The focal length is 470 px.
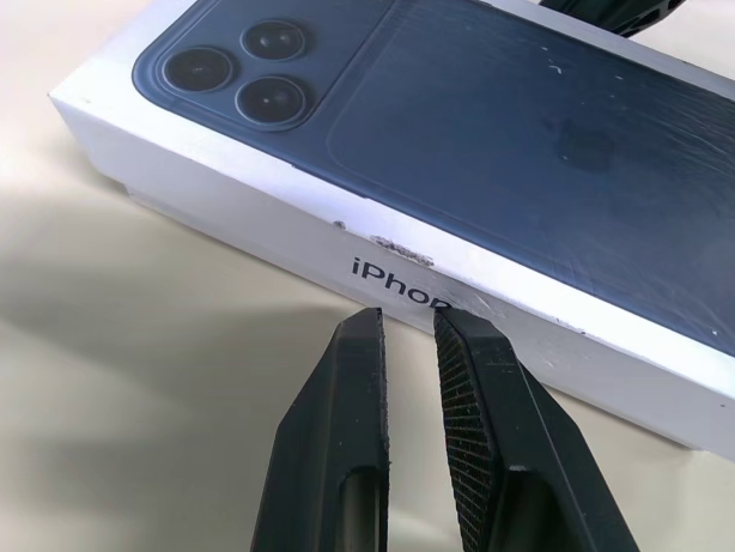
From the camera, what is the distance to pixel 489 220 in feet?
0.320

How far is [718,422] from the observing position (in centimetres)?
9.8

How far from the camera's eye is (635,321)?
92 millimetres

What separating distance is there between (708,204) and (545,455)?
85 mm

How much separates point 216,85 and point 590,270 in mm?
90

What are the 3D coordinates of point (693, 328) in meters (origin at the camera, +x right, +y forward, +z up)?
(0.065, 0.093, -0.011)

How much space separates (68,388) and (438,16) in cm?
12.9

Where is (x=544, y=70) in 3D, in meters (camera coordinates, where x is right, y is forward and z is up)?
(0.046, 0.121, 0.053)

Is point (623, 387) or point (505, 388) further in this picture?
point (623, 387)

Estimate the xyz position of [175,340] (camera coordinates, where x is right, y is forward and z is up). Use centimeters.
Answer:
(-4.6, 11.3, -1.6)

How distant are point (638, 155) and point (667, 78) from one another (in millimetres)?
32

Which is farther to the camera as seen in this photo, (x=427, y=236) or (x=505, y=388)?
(x=427, y=236)

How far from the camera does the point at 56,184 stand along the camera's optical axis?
12.9 cm

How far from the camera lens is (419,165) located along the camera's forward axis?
0.101 m

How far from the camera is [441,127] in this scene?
107mm

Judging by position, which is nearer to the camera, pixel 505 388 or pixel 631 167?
pixel 505 388

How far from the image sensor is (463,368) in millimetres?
75

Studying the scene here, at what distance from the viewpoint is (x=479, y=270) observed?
0.091 metres

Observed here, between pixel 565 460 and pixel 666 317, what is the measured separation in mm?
50

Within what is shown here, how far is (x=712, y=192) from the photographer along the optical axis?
0.365 feet

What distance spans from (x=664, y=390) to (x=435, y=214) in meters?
0.059
